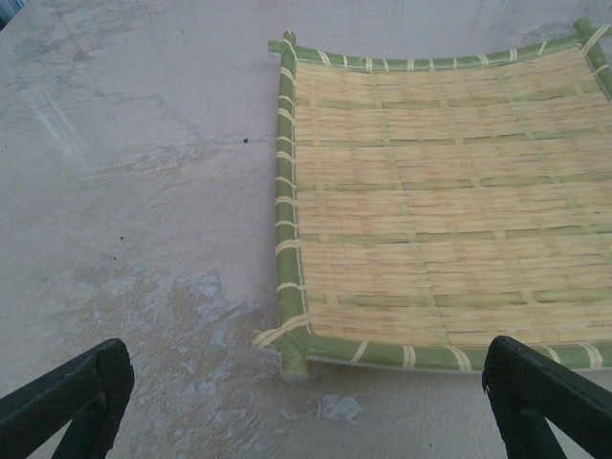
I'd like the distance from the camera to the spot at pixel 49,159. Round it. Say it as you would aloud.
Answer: twenty-three centimetres
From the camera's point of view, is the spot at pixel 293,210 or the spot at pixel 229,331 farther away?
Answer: the spot at pixel 293,210
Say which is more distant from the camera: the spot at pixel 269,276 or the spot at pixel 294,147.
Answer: the spot at pixel 294,147
